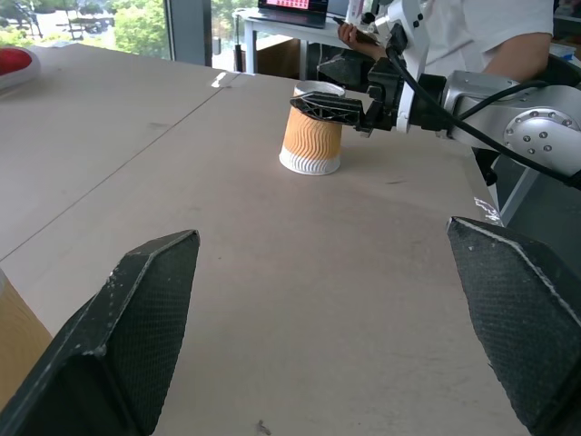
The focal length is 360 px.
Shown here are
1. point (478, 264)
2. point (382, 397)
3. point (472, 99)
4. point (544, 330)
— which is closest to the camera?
point (544, 330)

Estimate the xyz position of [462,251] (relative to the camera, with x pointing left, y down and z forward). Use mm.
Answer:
(-45, 9, 94)

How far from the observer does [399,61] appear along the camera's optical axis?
30.2cm

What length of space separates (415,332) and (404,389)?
4.7 cm

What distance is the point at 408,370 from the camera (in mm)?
239

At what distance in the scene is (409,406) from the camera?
8.67 inches

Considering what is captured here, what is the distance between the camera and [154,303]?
7.1 cm

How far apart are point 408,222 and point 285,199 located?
133 mm

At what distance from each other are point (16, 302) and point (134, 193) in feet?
0.731

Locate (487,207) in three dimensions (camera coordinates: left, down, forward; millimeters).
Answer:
(-229, -13, 416)

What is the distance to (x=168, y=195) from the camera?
1.232 feet

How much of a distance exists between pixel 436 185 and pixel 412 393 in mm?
285

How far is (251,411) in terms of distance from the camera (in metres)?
0.207

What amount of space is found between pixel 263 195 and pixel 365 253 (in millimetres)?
130

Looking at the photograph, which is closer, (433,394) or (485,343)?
(485,343)

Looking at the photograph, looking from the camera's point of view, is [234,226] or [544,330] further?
[234,226]

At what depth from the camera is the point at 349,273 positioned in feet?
1.007

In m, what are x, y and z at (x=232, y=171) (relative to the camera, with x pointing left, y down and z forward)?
(0.070, -0.057, 0.428)

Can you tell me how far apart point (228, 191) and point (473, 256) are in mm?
328

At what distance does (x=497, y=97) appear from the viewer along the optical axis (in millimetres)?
296

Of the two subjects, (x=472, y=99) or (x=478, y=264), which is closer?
(x=478, y=264)

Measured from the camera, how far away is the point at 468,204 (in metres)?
0.417

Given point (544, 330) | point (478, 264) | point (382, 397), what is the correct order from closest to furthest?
1. point (544, 330)
2. point (478, 264)
3. point (382, 397)
